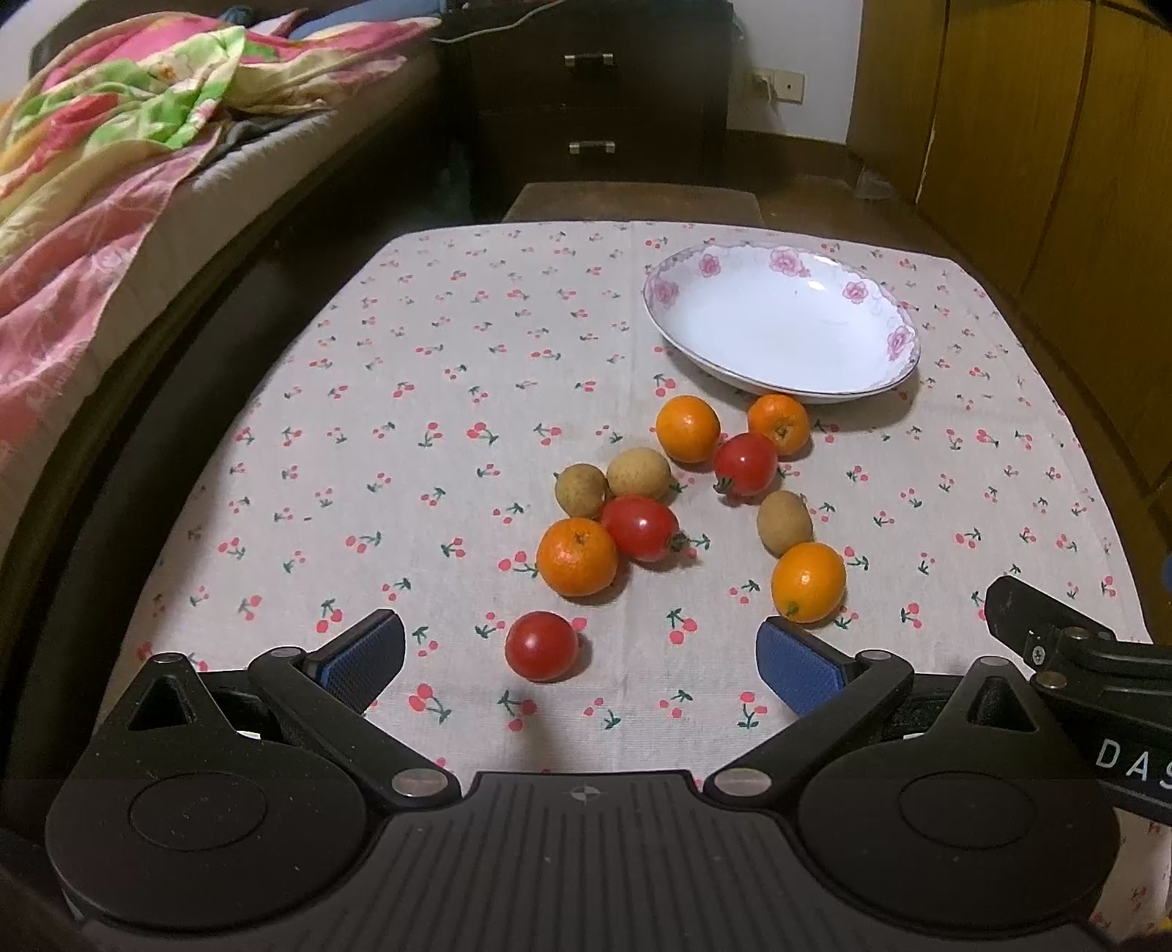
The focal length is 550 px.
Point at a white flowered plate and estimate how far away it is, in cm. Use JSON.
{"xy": [770, 318], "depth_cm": 35.9}
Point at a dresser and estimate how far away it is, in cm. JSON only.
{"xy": [612, 91], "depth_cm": 86.0}
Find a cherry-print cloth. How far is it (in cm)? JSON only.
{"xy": [392, 460], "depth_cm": 29.3}
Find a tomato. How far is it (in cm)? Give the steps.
Location: (543, 642)
Edge pixels: (508, 632), (574, 661)
Apparent span = √((574 - 508)² + (661 - 632)²) = 72 px
Actual span ≈ 2.8 cm
Depth = focal length · actual span / apparent span = 550 · 2.8 / 72 = 21.4 cm
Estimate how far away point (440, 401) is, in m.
0.320
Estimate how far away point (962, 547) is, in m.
0.244
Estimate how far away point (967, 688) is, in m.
0.072
